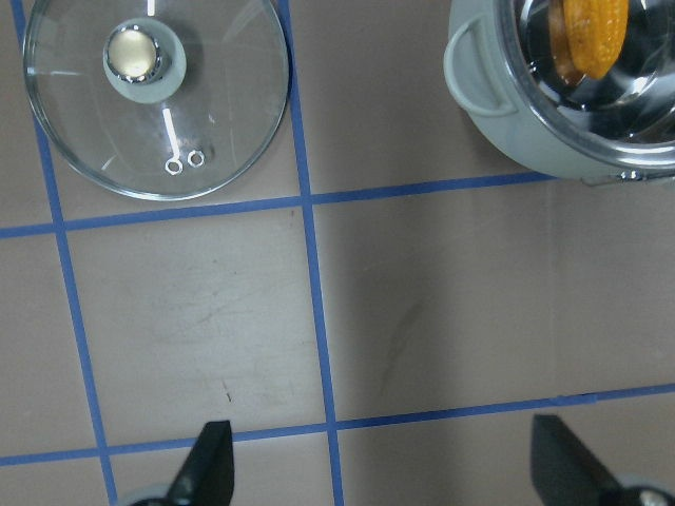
100 cm — is pixel [477, 444] closer than that to the camera? Answer yes or no.
yes

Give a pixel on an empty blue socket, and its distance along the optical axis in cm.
This image doesn't seem to have an empty blue socket in it.

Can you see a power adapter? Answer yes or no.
no

If you stretched a string from the pot seen at [496, 127] straight to pixel [542, 442], how long would it be?
roughly 28.9 cm

Quick one: depth of pixel [42, 260]?
Approximately 47.2 cm.

Point to the corn, then give the depth in cm.
[591, 43], 37.9 cm

